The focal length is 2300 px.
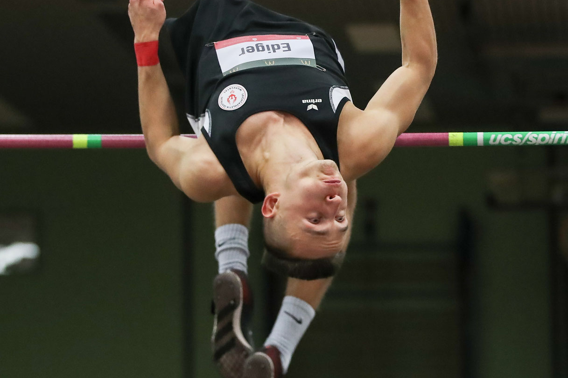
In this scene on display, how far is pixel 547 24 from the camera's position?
13945 millimetres

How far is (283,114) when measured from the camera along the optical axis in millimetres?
5986

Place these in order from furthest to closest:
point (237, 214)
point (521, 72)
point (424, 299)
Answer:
point (424, 299) → point (521, 72) → point (237, 214)

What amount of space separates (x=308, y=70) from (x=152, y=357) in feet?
42.5

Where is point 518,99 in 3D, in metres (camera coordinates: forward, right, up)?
(16.58, 1.69, 0.65)

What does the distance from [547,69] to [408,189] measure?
3893mm

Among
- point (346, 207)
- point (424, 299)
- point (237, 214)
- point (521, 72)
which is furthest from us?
point (424, 299)

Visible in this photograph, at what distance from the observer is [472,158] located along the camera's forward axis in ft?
61.6

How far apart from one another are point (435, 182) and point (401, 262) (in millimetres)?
739

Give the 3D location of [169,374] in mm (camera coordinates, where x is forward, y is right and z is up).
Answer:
(19037, -946, -1536)

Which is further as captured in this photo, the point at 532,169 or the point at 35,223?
the point at 35,223

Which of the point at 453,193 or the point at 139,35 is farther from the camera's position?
the point at 453,193

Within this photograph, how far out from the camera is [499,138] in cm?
683

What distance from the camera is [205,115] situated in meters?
6.23

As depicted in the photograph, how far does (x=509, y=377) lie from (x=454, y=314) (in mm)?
691

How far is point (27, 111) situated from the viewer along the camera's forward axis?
18314 millimetres

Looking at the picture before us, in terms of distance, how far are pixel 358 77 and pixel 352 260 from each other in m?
2.98

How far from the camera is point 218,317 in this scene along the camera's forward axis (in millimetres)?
6775

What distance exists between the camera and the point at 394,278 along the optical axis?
60.7 ft

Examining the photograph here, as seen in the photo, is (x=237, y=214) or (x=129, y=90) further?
(x=129, y=90)

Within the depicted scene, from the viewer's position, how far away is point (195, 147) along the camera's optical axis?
20.1 feet

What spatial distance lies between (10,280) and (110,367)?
3.68 feet

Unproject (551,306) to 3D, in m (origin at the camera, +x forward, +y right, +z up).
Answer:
(18.46, 2.14, -0.95)
